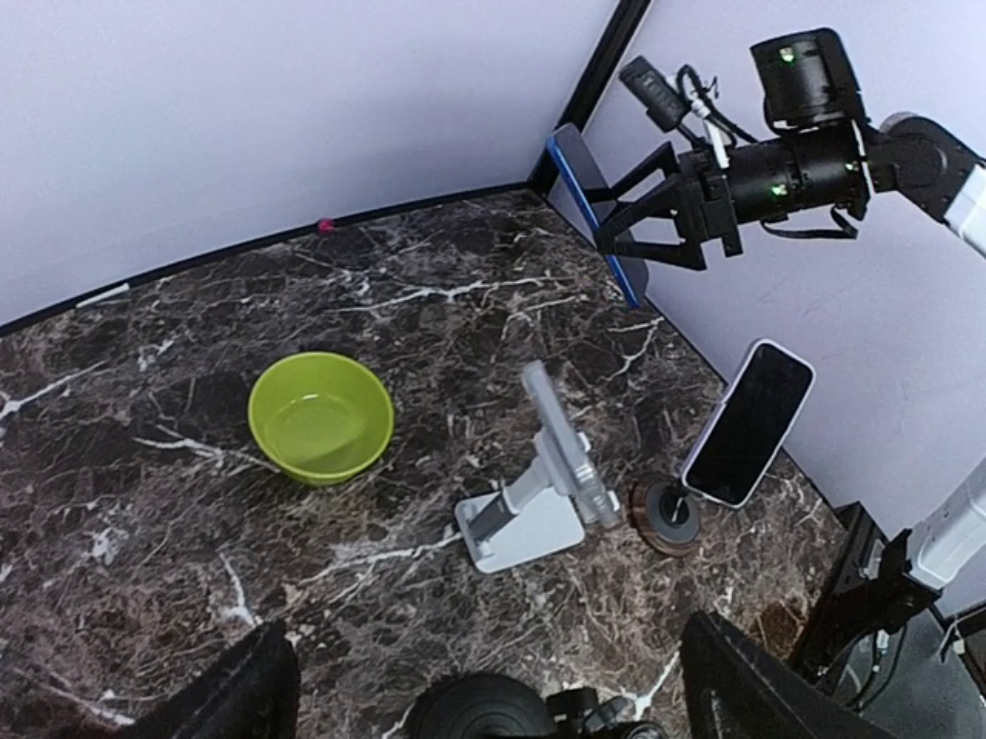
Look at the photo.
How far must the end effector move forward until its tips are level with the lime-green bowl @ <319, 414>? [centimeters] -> ~31.7 centimetres
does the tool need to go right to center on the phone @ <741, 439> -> yep
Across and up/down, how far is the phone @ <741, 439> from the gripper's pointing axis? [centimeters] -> right: 22.7 centimetres / down: 14.1 centimetres
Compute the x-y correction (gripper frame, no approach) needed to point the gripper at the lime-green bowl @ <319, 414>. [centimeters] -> left: 14.0 centimetres / down: 12.1 centimetres
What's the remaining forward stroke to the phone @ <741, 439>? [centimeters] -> ~30.5 centimetres
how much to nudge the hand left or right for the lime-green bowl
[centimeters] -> left: 14.0 centimetres
